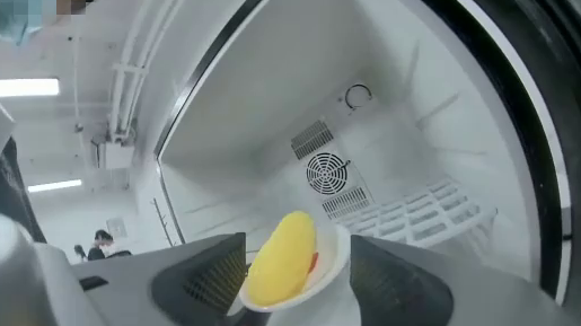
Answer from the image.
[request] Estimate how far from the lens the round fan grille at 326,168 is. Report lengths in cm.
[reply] around 31.3 centimetres
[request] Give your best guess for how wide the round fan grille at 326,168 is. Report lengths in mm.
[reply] around 76 millimetres
